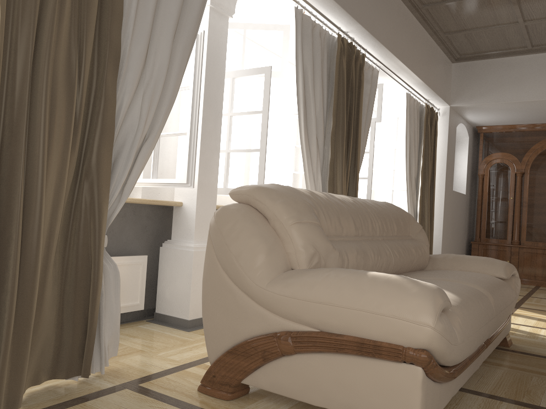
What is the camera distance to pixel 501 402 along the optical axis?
2133 millimetres

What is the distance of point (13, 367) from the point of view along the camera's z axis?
172 centimetres

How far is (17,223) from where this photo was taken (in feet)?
5.60

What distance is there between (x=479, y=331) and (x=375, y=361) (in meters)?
0.67

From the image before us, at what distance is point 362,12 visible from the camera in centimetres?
388

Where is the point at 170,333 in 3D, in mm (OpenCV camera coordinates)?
(-616, 779, 2942)

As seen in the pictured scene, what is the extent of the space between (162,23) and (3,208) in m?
1.19

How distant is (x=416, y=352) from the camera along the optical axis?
5.10ft

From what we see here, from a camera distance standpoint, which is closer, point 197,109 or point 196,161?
point 197,109

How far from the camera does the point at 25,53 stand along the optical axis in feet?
5.71

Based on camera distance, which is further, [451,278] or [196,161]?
[196,161]

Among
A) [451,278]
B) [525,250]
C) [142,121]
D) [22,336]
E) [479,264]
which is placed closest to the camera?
[22,336]

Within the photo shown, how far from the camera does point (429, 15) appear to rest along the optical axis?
16.3ft

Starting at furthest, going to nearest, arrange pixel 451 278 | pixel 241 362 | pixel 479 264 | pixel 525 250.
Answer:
pixel 525 250
pixel 479 264
pixel 451 278
pixel 241 362

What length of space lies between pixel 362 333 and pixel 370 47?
130 inches

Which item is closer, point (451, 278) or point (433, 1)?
point (451, 278)

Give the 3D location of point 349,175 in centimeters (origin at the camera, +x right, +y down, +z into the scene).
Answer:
(64, -24, 409)

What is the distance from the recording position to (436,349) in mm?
1555

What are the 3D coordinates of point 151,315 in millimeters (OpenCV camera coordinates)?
(-831, 764, 3341)

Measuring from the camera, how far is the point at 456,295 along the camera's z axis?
2.07 m

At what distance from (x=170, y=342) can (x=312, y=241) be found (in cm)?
121

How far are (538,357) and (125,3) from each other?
9.83 ft

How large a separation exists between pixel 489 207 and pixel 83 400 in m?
6.76
